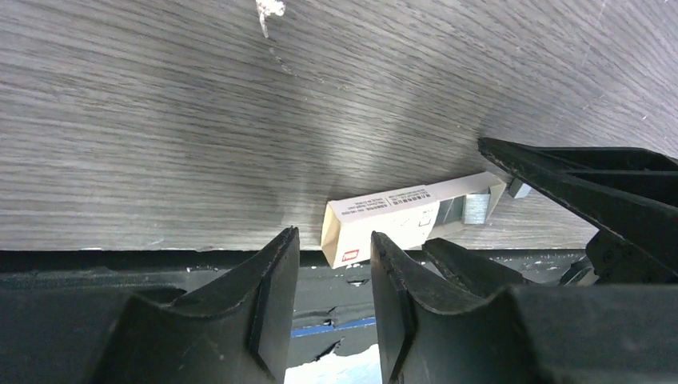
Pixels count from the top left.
Please tell me whether the spot at pixel (x=313, y=350) or the spot at pixel (x=564, y=212) is farther from the camera. Answer in a sentence.
=> Of the two, the spot at pixel (x=313, y=350) and the spot at pixel (x=564, y=212), the farther is the spot at pixel (x=564, y=212).
Please tell me whether the spot at pixel (x=29, y=166) or the spot at pixel (x=565, y=47) is farther from the camera. Answer in a sentence.
=> Of the two, the spot at pixel (x=29, y=166) and the spot at pixel (x=565, y=47), the farther is the spot at pixel (x=565, y=47).
Please tell me whether the spot at pixel (x=414, y=88) or the spot at pixel (x=48, y=216) is farther from the camera. Answer in a sentence.
=> Of the two, the spot at pixel (x=414, y=88) and the spot at pixel (x=48, y=216), the farther is the spot at pixel (x=414, y=88).
